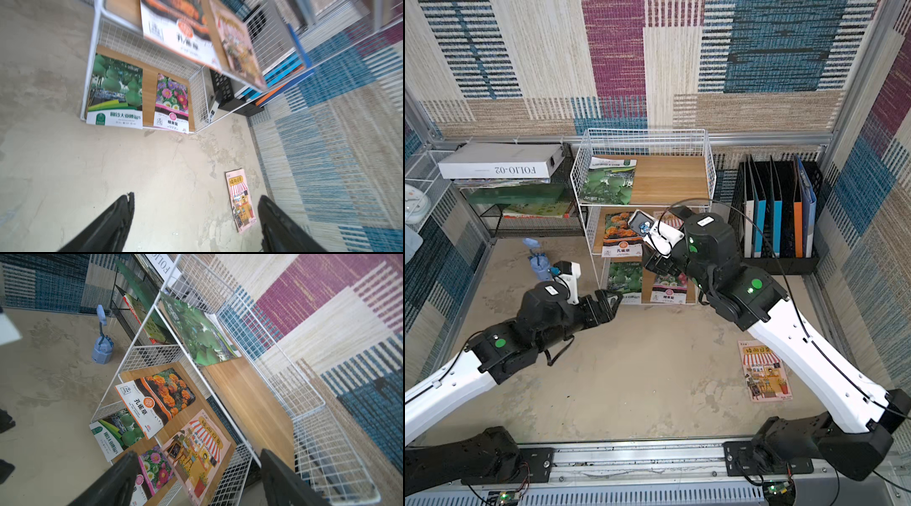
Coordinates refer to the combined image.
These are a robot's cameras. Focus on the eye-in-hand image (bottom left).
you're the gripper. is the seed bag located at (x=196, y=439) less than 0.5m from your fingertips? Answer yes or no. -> yes
